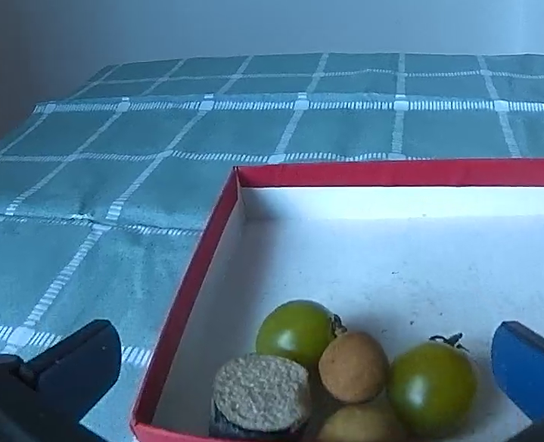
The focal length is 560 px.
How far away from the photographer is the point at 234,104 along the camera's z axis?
51.7 cm

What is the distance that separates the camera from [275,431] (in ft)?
0.563

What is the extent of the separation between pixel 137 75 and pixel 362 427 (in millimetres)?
572

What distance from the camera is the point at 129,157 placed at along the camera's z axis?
0.439 m

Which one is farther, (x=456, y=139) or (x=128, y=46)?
(x=128, y=46)

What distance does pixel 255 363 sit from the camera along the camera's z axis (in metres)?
0.195

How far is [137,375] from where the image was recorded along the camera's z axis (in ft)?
0.788

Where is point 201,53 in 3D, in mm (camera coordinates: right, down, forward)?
(-109, -253, 828)

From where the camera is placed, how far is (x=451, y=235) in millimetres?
300

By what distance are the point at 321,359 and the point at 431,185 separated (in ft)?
0.503

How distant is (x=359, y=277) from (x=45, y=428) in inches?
8.58

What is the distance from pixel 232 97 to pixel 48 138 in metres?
0.180

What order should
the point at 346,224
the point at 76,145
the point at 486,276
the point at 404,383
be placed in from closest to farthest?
the point at 404,383, the point at 486,276, the point at 346,224, the point at 76,145

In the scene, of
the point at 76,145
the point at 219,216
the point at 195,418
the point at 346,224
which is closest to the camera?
the point at 195,418

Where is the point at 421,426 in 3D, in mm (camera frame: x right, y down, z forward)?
(51, 72, 182)

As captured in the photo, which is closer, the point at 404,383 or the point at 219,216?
the point at 404,383

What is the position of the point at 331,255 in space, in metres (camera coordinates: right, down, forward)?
(0.031, 0.018, 0.298)

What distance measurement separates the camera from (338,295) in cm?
26.9

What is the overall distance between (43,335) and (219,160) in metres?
0.200

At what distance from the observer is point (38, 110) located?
563mm

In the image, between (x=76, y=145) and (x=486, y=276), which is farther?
(x=76, y=145)

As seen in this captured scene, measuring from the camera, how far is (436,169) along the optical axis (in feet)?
1.025

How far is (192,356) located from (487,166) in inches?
7.67
